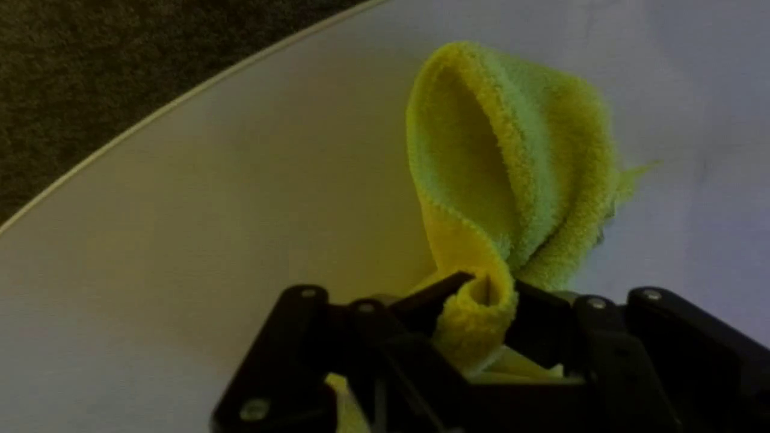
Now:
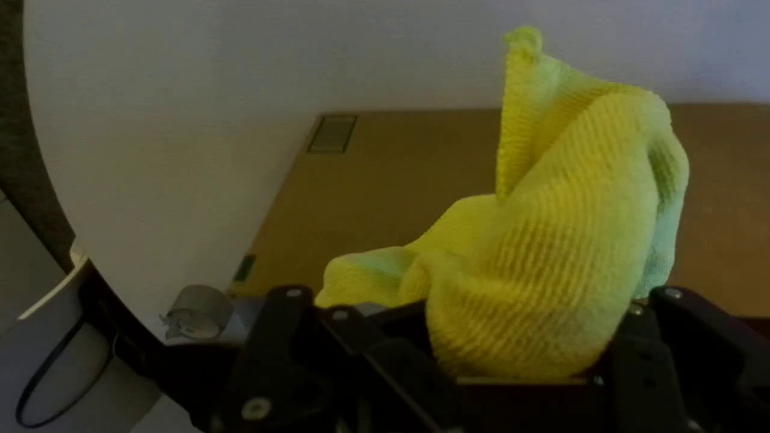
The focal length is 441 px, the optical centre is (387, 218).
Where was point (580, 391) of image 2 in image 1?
on the gripper
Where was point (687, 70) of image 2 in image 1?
out of view
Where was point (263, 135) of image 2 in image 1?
out of view
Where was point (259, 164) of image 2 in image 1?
out of view
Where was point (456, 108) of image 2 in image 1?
out of view
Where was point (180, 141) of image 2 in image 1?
out of view
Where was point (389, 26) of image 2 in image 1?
out of view
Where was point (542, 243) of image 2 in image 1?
moved
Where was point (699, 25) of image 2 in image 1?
out of view
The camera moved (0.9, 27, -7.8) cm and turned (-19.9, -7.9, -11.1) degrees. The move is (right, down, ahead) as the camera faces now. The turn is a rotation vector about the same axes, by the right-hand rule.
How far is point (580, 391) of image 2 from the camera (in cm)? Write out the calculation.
Same point in image 1: it moves with the camera, so can't triangulate
Depth by eye ≈ 8.5 cm
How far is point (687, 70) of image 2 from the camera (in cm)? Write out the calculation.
Same point in image 1: out of view, so can't triangulate
Depth by eye ≈ 41.6 cm
